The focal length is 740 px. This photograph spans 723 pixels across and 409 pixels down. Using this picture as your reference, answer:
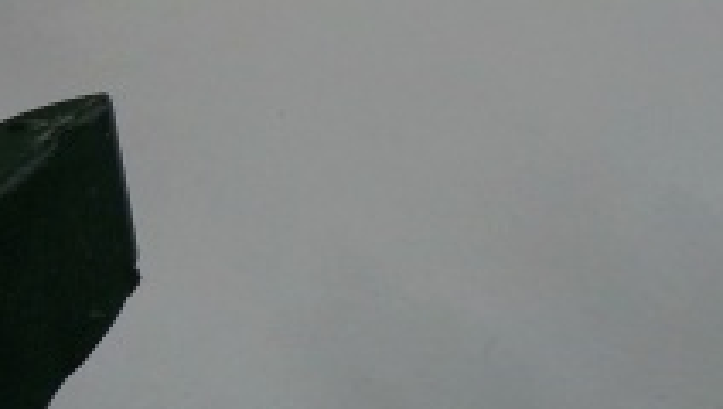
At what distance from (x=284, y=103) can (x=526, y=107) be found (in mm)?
74

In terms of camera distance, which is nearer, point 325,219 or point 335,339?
point 335,339

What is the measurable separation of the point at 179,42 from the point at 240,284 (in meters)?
0.117

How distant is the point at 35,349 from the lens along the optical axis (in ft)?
0.250

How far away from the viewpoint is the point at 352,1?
0.270 metres

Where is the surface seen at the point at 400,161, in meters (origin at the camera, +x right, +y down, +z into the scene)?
(0.011, -0.012, 0.203)

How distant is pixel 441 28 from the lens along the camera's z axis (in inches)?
9.80

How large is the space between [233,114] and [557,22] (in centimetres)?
11.2

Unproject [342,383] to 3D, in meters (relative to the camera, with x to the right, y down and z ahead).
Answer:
(-0.003, 0.036, 0.157)

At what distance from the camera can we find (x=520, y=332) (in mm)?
159

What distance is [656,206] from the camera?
17.8 centimetres

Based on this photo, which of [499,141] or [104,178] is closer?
[104,178]

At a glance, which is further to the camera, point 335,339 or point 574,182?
point 574,182

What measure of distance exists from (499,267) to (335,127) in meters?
0.071

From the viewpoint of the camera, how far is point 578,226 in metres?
0.178

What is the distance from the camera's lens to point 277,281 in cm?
18.0

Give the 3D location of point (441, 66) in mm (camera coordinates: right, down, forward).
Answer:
(26, -44, 234)

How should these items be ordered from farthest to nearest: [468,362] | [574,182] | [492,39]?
1. [492,39]
2. [574,182]
3. [468,362]

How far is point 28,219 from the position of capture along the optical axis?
0.074 m

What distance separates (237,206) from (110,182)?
0.112 m

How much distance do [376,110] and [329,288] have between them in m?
0.067

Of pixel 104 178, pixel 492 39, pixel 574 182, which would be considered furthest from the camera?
pixel 492 39

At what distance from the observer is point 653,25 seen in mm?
235
